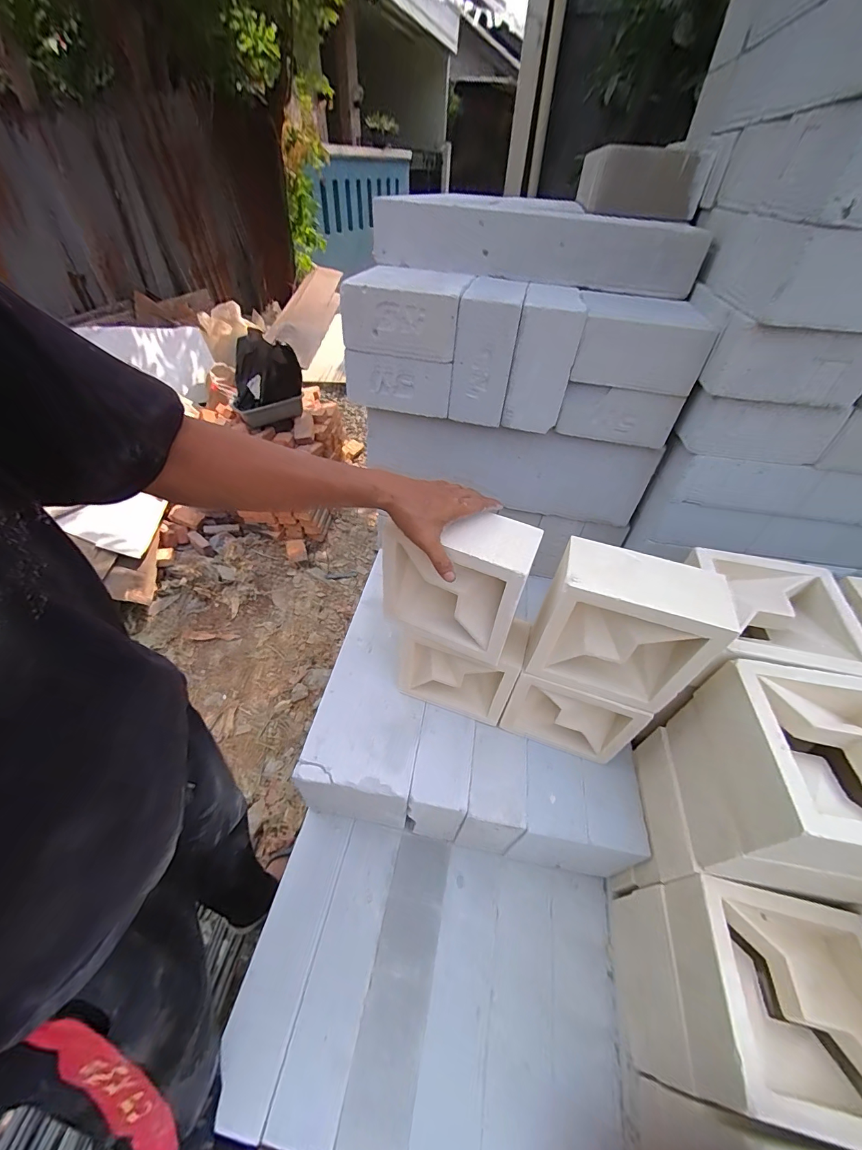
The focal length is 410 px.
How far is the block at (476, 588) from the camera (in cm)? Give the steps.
Edges: (382, 532), (526, 583)
Physical span ≈ 22.5 cm
Span in pixels = √((526 − 382)² + (583 − 532)²) = 153 px
Depth = focal length × physical span ÷ span in pixels = 410 × 22.5 ÷ 153 = 60.3 cm
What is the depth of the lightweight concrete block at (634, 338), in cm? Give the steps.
Edges: (582, 334), (710, 351)
Physical span ≈ 22.7 cm
Span in pixels = √((710 − 582)² + (351 − 334)²) = 129 px
Depth = focal length × physical span ÷ span in pixels = 410 × 22.7 ÷ 129 = 72.1 cm
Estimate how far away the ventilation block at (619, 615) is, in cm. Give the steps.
Edges: (551, 582), (737, 638)
Physical span ≈ 26.9 cm
Span in pixels = √((737 − 551)² + (638 − 582)²) = 194 px
Depth = focal length × physical span ÷ span in pixels = 410 × 26.9 ÷ 194 = 56.9 cm
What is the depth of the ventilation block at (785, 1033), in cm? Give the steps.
Edges: (669, 884), (861, 1149)
Physical span ≈ 38.4 cm
Span in pixels = √((861 − 669)² + (1149 − 884)²) = 327 px
Depth = focal length × physical span ÷ span in pixels = 410 × 38.4 ÷ 327 = 48.1 cm
